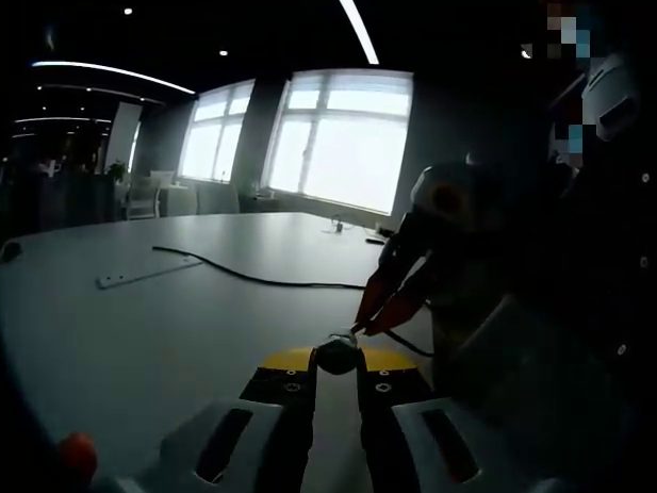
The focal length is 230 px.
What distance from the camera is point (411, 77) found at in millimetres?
2009

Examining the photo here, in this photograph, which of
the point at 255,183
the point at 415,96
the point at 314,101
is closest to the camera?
the point at 415,96

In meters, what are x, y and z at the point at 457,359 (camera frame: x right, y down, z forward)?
(0.197, 0.175, 0.276)

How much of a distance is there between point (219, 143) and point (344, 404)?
4.152 m

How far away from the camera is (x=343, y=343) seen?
0.374 feet

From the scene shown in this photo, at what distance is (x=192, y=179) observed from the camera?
3.682m

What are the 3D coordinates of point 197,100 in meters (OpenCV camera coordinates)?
(-2.857, -3.133, 3.504)

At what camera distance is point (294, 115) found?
2.730 m

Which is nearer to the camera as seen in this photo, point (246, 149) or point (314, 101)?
point (314, 101)

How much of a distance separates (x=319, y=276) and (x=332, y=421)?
0.447 m

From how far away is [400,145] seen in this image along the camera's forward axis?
2229mm

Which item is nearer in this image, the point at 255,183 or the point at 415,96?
the point at 415,96

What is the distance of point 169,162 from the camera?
3.854 m

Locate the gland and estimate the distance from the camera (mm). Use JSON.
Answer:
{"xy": [338, 354], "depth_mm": 109}

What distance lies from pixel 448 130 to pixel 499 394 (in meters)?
2.487

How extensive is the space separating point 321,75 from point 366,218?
7.021 feet

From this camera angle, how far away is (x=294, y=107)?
271.2 centimetres

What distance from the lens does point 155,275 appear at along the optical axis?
0.399 m
